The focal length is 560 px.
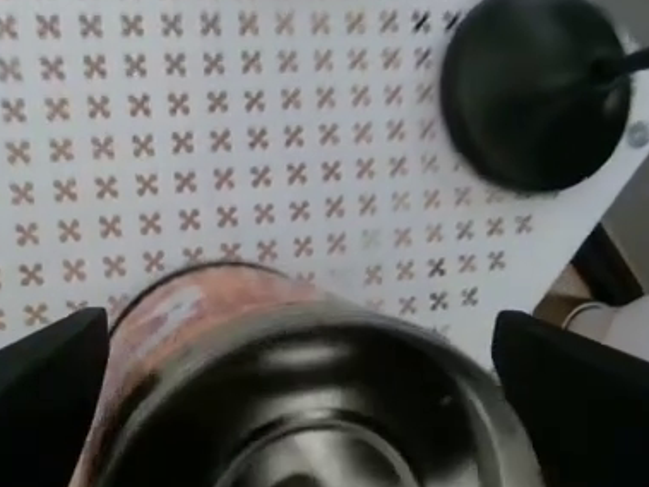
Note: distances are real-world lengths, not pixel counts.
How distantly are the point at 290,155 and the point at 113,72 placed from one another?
0.057m

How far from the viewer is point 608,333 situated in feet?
0.821

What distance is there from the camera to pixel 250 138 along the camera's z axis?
166 mm

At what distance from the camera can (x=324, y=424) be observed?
0.088 m

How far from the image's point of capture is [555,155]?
0.611 ft

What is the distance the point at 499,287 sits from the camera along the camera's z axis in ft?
0.650

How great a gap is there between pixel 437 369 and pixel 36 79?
0.128 metres

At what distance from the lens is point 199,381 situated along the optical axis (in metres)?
0.082

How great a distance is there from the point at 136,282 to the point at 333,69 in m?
0.089

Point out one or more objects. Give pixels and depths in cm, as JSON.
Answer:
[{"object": "orange-labelled can", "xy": [310, 422], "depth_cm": 8.7}]

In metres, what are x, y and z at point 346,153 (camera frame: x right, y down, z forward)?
(0.006, -0.028, 0.177)

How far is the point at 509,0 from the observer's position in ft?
0.580

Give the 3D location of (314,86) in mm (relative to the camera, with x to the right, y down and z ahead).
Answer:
(-4, -48, 172)

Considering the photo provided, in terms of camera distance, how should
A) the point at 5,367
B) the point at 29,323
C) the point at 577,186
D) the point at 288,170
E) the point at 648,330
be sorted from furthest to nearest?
the point at 648,330 > the point at 577,186 > the point at 288,170 > the point at 29,323 > the point at 5,367

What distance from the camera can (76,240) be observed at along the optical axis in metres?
0.150

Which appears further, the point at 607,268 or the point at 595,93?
the point at 607,268

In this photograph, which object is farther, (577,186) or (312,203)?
(577,186)

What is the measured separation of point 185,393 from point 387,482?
0.121 ft
